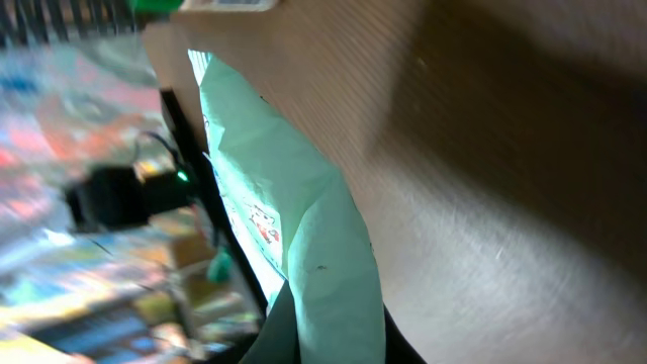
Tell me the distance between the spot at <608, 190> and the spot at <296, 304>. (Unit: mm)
91 mm.
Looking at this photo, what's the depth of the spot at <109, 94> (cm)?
90.6 cm.
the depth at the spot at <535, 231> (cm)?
11.0 cm.
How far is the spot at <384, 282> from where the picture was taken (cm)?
19.0 cm.
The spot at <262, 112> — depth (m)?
0.109 m.
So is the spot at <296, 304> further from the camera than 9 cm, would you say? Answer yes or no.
No.
